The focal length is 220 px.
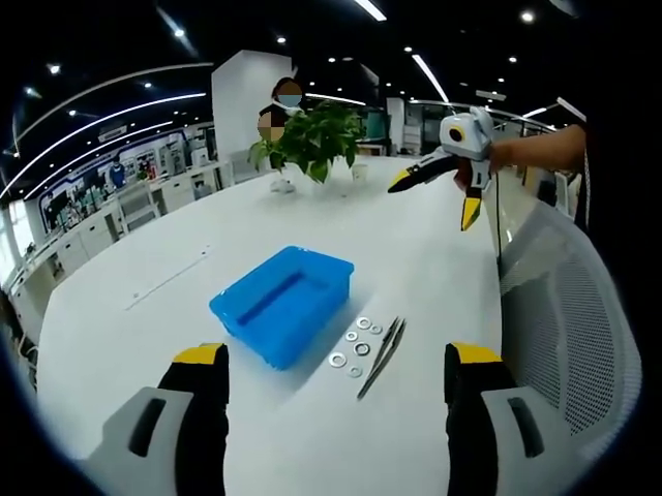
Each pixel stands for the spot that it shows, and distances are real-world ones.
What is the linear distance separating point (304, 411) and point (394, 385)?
0.096 meters

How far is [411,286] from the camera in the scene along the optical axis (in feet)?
1.074

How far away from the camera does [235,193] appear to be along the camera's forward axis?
0.909 m

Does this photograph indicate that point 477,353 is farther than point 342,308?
No

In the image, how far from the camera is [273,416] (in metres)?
0.163

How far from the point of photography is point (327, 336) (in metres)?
0.257

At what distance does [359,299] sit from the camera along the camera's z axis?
312mm

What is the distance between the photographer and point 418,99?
448.7 cm

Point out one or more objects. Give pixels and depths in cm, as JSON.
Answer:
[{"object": "container", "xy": [281, 300], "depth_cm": 31.1}]

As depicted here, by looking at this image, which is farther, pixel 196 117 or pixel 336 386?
pixel 196 117

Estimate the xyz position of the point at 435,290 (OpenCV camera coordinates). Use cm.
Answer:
(15.7, 6.6, 31.2)

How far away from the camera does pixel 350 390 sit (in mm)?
192

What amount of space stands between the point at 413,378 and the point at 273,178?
3.795 ft

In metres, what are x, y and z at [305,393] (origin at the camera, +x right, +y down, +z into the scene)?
(-0.031, 0.150, 0.190)

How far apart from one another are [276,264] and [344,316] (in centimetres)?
13.1

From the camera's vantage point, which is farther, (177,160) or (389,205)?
(177,160)

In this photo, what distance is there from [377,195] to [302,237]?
0.366m

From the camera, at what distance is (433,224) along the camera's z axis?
1.701 ft
